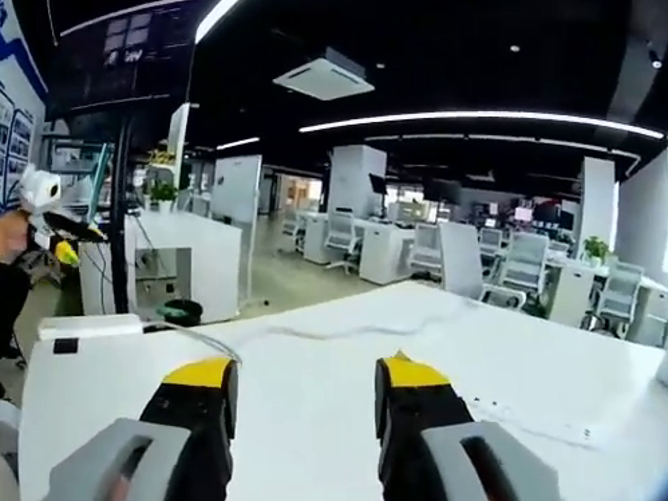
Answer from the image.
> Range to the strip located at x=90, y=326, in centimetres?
36.2cm
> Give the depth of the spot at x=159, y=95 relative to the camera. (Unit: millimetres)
565mm
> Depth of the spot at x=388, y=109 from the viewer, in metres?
4.062m
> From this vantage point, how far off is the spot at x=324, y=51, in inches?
93.9in
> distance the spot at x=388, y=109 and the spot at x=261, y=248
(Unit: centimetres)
338.6cm
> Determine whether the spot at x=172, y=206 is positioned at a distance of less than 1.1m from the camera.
nope
